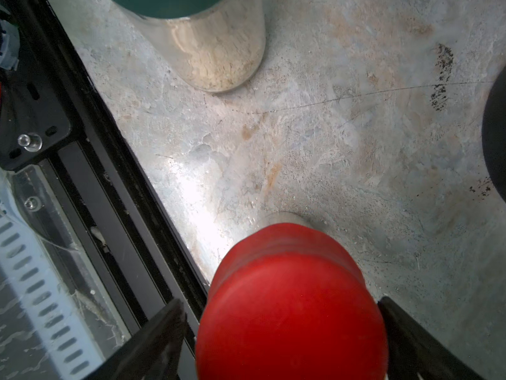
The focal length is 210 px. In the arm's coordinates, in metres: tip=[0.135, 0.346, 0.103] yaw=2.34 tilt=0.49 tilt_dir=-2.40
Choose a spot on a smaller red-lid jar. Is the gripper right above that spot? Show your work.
Smaller red-lid jar: pixel (289, 303)
Going straight down, the gripper lands at: (276, 309)
Error right in the picture ≈ 0.003 m
Error up in the picture ≈ 0.016 m
Picture right, in the arm's axes = (cos(yaw), sin(yaw)) = (cos(2.34), sin(2.34)) = (-0.696, 0.718)
Picture up, in the arm's axes = (-sin(yaw), cos(yaw)) = (-0.718, -0.696)
Move = error right * picture right + error up * picture up = 0.003 * (-0.696, 0.718) + 0.016 * (-0.718, -0.696) = (-0.014, -0.009) m
New position = tip + move = (0.135, 0.346) + (-0.014, -0.009) = (0.121, 0.337) m
Distance to move = sqrt((-0.014)^2 + (-0.009)^2) = 0.017 m
Lined up (within 0.02 m)? 0.017 < 0.02, so yes
